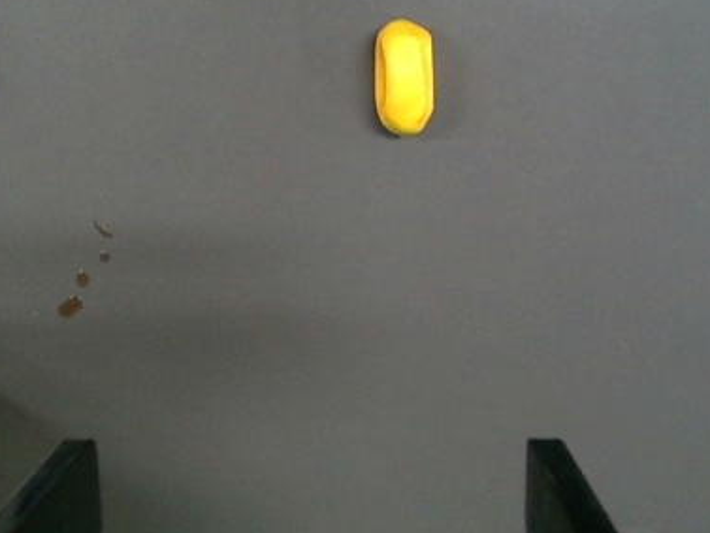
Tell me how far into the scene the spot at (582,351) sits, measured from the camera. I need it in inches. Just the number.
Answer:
24.4
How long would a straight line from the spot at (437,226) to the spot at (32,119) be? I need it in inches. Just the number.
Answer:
13.0
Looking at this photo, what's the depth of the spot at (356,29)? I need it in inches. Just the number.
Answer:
21.2
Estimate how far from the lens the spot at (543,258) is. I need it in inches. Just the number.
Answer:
23.4
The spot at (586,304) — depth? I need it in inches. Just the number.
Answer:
23.9
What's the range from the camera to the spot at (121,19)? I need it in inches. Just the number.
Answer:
21.1
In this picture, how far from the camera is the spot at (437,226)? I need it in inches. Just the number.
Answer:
23.0
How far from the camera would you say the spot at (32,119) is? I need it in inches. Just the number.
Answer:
22.0
